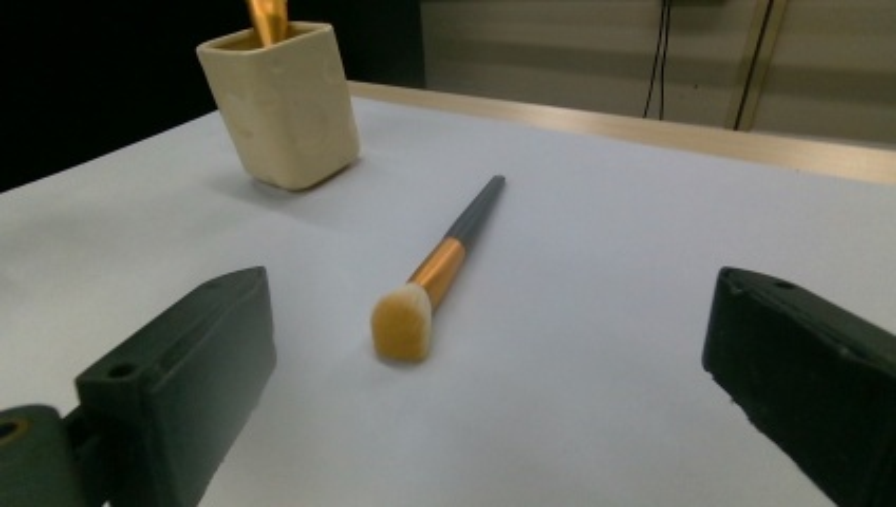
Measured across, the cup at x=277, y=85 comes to 0.098 meters.
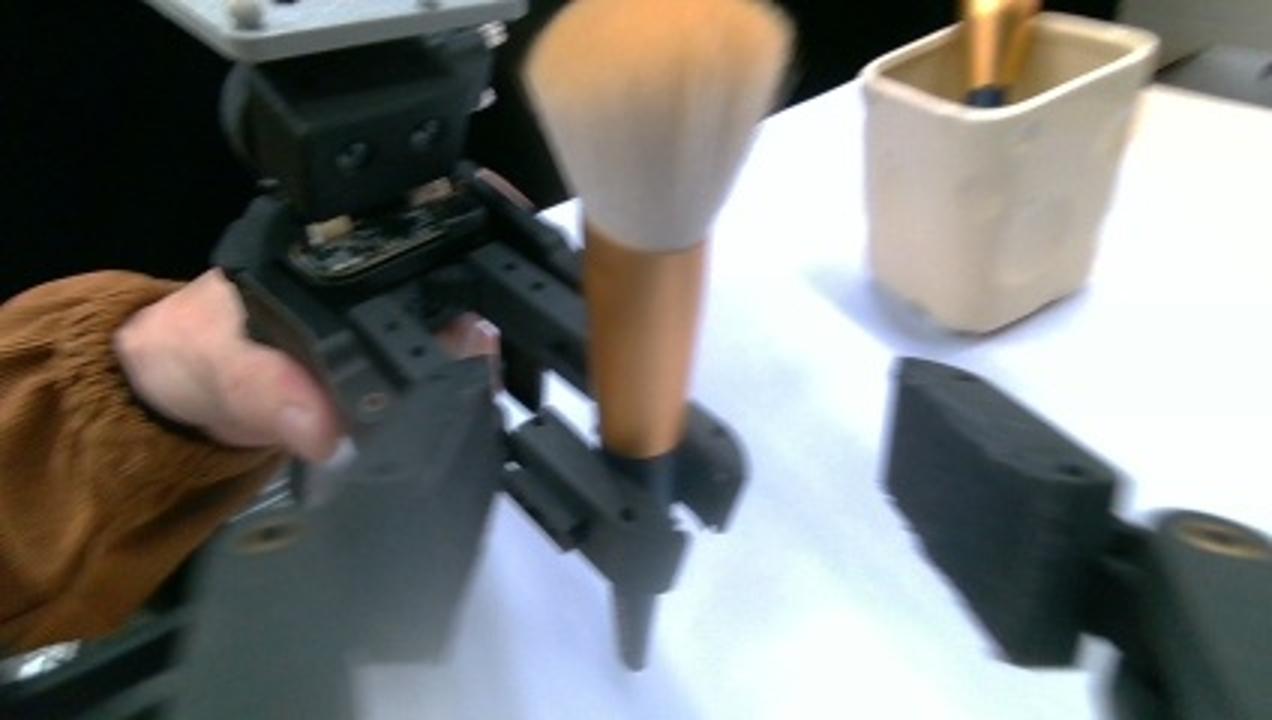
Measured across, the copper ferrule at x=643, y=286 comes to 0.018 meters.
